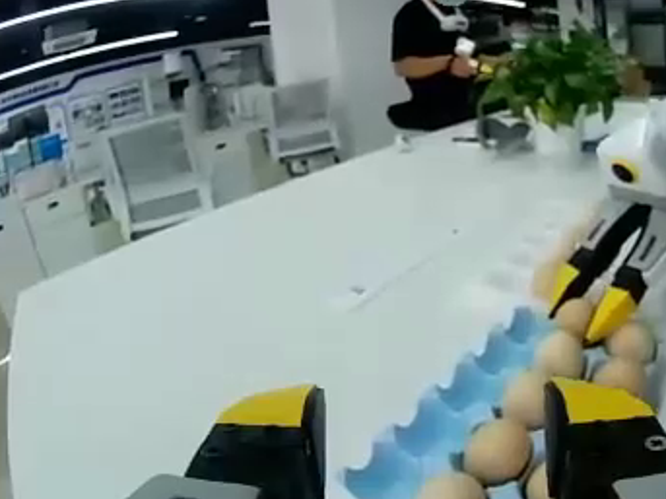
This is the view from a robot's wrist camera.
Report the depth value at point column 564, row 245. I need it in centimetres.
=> 41.1
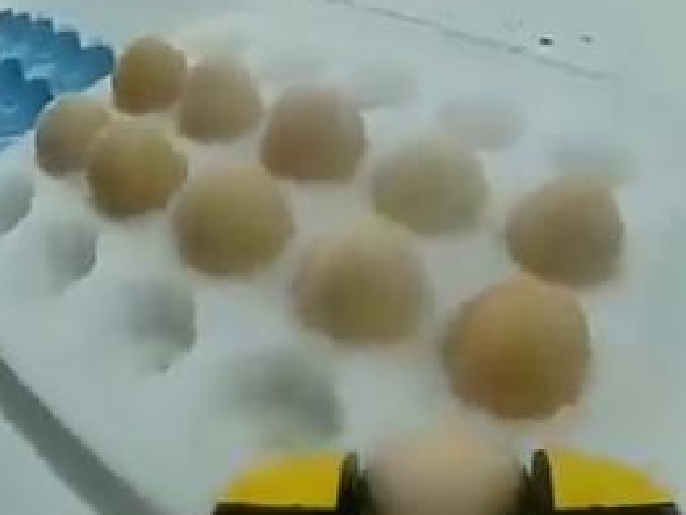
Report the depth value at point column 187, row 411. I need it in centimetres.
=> 14.8
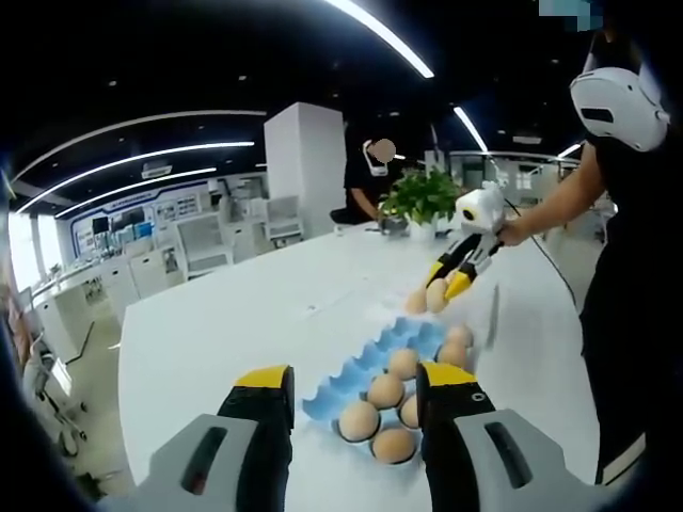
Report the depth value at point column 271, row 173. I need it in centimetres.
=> 378.0
